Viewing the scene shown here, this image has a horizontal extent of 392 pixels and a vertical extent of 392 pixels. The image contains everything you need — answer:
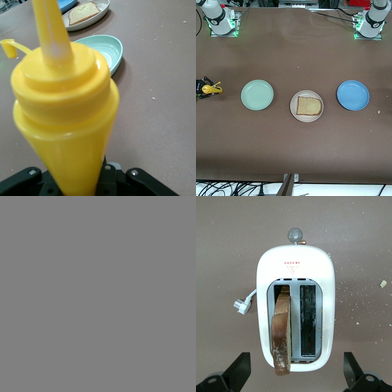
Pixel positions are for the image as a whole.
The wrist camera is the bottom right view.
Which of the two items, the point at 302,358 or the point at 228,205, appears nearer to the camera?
the point at 302,358

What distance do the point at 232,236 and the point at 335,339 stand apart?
380 mm

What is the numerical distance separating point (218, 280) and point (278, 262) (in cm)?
26.1

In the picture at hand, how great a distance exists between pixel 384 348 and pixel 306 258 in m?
0.363

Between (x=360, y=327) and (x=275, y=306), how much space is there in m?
0.290

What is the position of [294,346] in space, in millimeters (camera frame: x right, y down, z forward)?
(1, 91, 277)

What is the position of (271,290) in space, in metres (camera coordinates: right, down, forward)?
(-0.036, -0.006, 0.259)

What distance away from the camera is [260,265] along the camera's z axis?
251 millimetres

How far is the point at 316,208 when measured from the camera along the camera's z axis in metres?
0.369

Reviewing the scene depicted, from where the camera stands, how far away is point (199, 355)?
0.495 meters

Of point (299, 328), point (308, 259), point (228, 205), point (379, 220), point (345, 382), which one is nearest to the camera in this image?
point (308, 259)

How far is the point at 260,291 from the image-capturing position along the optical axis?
0.849ft

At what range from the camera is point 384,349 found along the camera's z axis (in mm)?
423

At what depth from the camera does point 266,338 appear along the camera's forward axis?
27.3 centimetres

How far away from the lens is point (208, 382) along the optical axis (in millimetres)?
106

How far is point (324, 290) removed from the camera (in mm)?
246

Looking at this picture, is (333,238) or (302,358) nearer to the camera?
(302,358)
